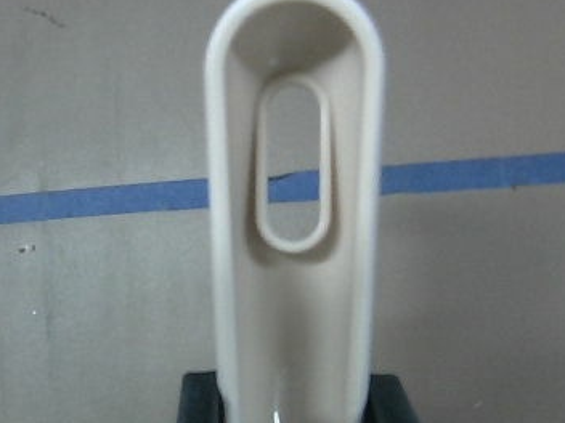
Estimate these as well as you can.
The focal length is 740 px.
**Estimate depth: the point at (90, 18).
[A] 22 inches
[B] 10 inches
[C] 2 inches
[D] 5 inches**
[B] 10 inches

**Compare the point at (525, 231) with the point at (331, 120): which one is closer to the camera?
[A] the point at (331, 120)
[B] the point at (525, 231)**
[A] the point at (331, 120)

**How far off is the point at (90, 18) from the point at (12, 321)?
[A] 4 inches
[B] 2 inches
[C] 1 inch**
[A] 4 inches

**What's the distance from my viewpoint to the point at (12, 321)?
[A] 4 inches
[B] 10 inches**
[B] 10 inches

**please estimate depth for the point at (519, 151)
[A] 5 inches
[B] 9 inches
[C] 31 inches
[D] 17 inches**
[B] 9 inches

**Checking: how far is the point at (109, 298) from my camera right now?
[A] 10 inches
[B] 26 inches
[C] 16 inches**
[A] 10 inches

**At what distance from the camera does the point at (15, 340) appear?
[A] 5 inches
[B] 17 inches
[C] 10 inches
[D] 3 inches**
[C] 10 inches

